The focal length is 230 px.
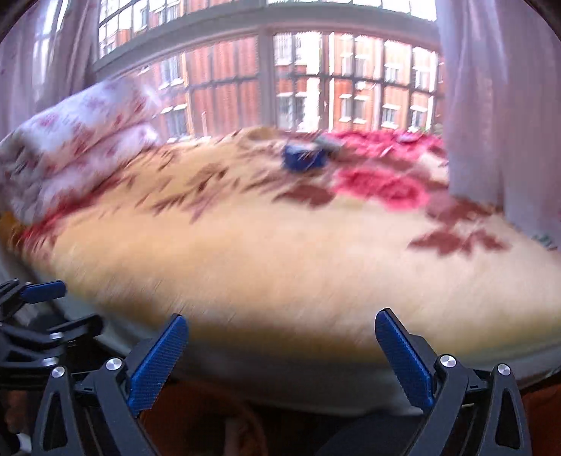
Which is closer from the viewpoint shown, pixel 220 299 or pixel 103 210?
pixel 220 299

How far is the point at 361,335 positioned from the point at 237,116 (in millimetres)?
932

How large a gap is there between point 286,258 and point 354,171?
1.105 feet

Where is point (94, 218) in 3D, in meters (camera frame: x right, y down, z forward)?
(-0.371, -0.030, 0.355)

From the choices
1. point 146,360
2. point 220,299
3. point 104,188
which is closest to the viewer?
point 146,360

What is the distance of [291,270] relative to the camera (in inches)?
8.70

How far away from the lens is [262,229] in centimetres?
30.0

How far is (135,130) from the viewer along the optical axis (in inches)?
26.14

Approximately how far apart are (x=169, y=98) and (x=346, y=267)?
3.518 ft

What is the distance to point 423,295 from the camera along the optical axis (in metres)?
0.182

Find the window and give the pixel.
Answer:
[317,82]

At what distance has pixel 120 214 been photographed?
37.0 centimetres

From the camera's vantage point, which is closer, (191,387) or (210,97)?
(191,387)

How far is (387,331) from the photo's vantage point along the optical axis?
9.3cm

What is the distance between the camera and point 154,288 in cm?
21.4

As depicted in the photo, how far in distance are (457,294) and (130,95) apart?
3.130 feet

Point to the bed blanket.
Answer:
(279, 259)

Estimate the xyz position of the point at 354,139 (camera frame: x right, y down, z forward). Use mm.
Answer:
(233, -286, 682)

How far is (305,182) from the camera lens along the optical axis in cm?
45.1
